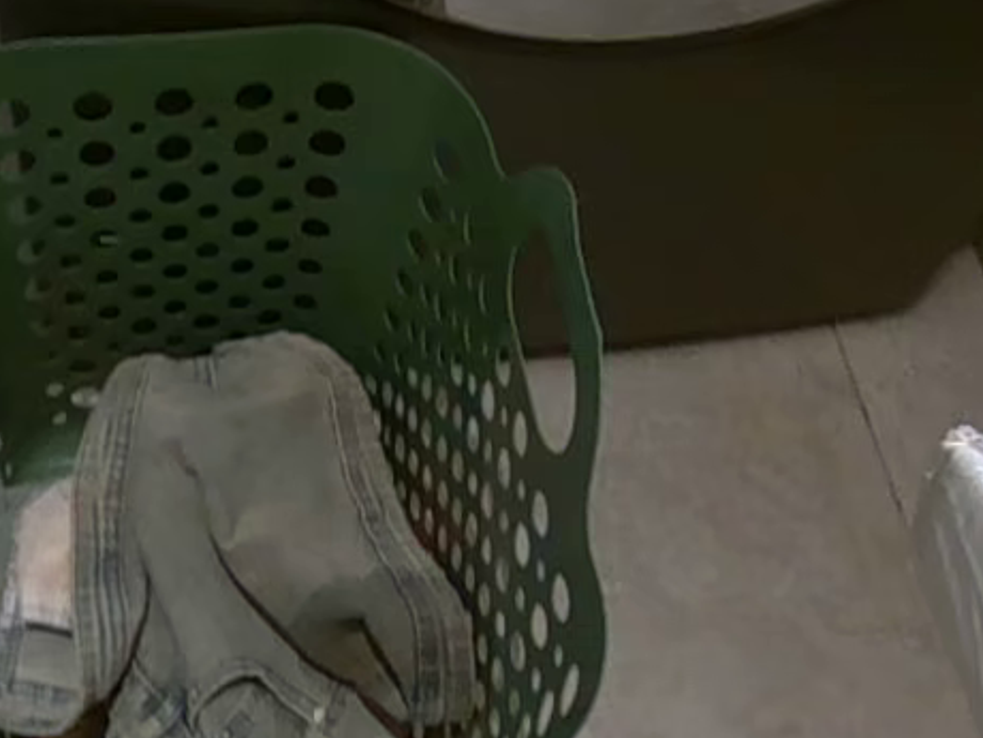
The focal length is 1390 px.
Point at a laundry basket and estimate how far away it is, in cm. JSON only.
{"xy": [150, 195], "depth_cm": 74.0}
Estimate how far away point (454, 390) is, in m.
0.716
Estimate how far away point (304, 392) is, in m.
0.750
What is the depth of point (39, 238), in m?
0.747
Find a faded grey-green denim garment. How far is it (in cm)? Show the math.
Position in the image: (274, 644)
Edges: (72, 615), (425, 552)
Size in the image = sqrt((425 - 72)^2 + (615 - 552)^2) = 359 px
True size ≈ 18.3 cm
Depth = focal length * true size / size in the image = 1390 * 18.3 / 359 = 70.9 cm
